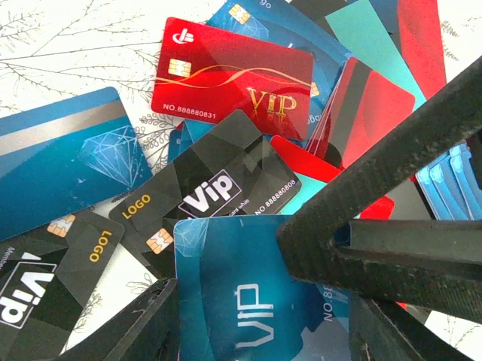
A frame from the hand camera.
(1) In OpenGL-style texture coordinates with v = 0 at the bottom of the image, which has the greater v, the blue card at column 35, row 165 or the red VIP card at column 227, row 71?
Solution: the red VIP card
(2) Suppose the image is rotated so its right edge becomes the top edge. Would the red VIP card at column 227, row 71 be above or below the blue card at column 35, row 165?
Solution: above
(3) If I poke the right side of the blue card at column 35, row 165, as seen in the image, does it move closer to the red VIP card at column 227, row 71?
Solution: no
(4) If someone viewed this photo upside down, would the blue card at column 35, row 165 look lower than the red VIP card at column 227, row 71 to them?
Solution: no
